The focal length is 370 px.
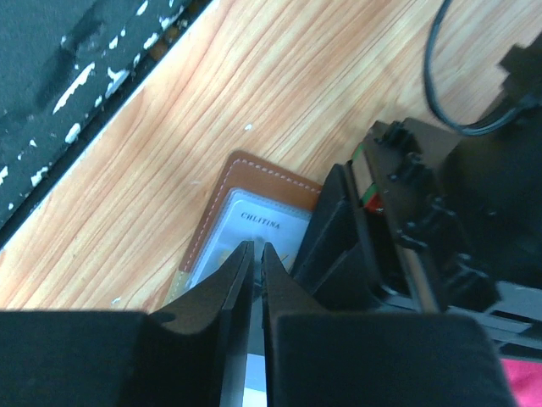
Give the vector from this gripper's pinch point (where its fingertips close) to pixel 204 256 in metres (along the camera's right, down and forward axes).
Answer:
(-0.022, 0.004, 0.008)

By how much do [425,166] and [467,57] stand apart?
78 millimetres

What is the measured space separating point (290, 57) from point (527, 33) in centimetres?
11.1

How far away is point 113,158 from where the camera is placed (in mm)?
131

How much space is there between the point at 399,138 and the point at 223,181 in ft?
0.220

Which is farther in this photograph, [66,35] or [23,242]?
[23,242]

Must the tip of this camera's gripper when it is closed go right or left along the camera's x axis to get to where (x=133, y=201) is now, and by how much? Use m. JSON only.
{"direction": "left", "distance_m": 0.047}

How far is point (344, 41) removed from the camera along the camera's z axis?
138mm

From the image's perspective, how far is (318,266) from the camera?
150mm

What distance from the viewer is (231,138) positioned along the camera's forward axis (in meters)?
0.141

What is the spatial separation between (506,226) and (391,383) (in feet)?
0.283

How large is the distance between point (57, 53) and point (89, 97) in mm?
15

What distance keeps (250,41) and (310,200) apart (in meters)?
0.068

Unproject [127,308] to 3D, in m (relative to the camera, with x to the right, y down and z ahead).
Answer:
(-0.064, 0.047, 0.163)

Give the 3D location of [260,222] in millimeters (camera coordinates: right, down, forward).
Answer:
(-4, 8, 155)

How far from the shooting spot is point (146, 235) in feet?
0.481

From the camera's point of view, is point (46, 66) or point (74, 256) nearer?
point (46, 66)

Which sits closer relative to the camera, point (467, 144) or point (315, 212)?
point (467, 144)

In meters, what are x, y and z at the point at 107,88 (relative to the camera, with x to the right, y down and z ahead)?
(-0.055, -0.039, 0.121)

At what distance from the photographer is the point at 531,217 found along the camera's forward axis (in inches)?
3.65

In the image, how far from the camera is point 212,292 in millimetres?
91

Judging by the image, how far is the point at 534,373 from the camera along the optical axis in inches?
9.37

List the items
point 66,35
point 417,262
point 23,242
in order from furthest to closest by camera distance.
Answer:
point 23,242 > point 66,35 > point 417,262

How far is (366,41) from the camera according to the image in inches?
5.51

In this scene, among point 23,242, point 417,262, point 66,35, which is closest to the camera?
point 417,262

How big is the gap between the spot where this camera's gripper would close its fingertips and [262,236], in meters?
0.011
